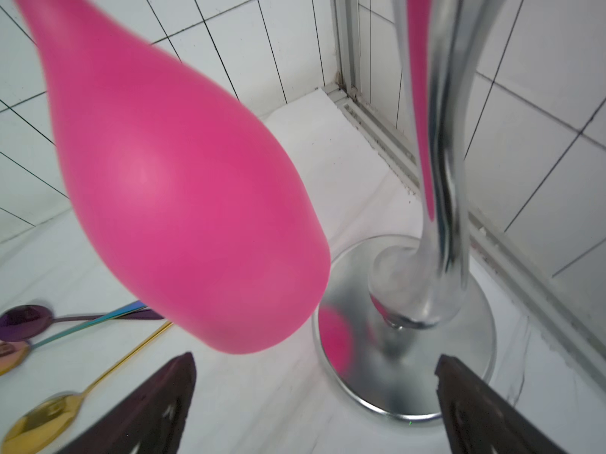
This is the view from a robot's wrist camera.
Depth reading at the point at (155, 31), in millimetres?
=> about 331 millimetres
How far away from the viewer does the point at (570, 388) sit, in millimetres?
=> about 170 millimetres
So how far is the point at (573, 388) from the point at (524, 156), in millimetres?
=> about 180 millimetres
